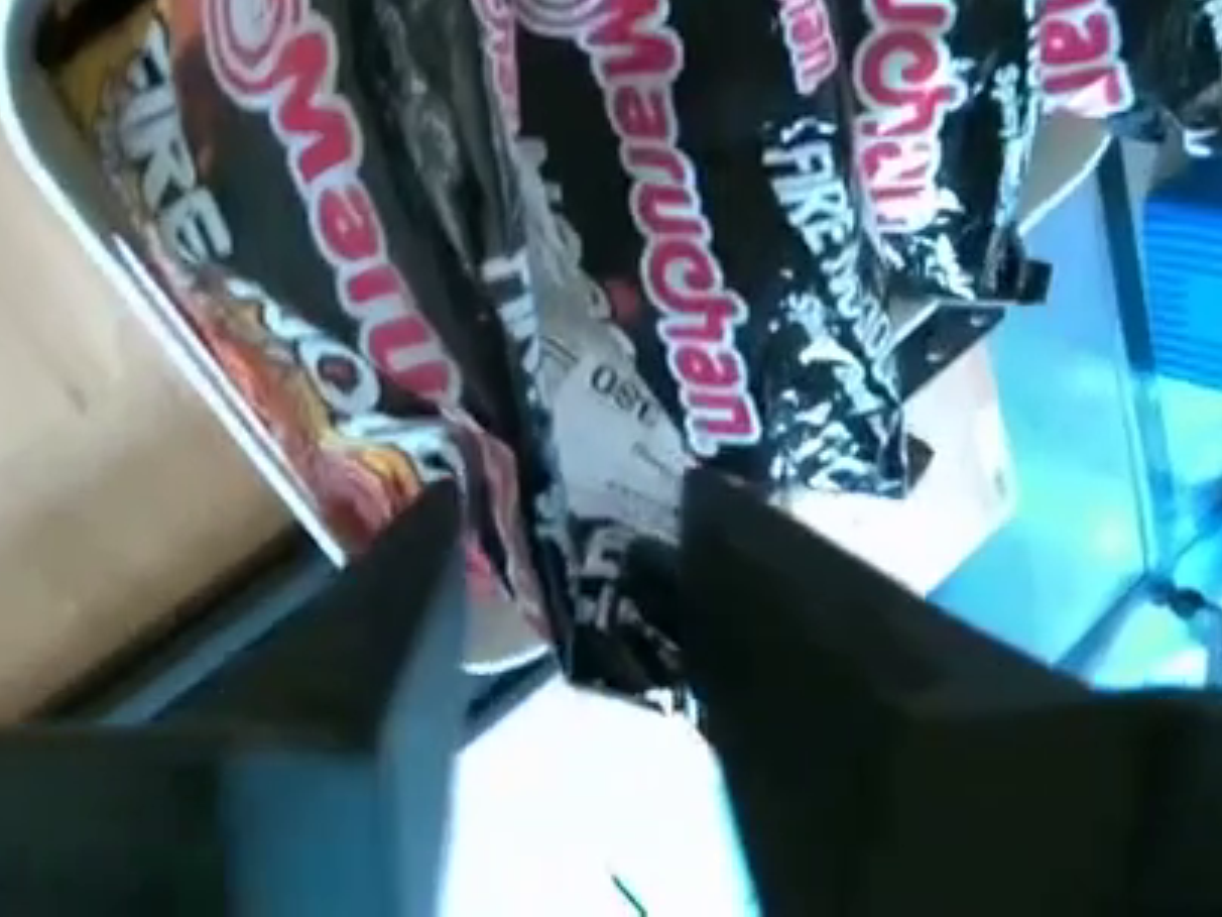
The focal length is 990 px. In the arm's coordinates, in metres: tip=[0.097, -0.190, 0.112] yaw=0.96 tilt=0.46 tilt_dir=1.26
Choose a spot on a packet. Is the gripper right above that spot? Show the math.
Packet: at (1163, 34)
Where the gripper would land: (274, 343)
Error right in the picture ≈ 0.118 m
Error up in the picture ≈ 0.061 m
Picture right, in the arm's axes = (cos(yaw), sin(yaw)) = (cos(0.96), sin(0.96)) = (0.574, 0.819)
Picture up, in the arm's axes = (-sin(yaw), cos(yaw)) = (-0.819, 0.574)
Move = error right · picture right + error up · picture up = 0.118 · (0.574, 0.819) + 0.061 · (-0.819, 0.574) = (0.018, 0.132) m
New position = tip + move = (0.097, -0.190) + (0.018, 0.132) = (0.115, -0.058) m
Length of the move = √(0.018² + 0.132²) = 0.133 m
Lined up (within 0.02 m)? 0.133 ≥ 0.02, so no
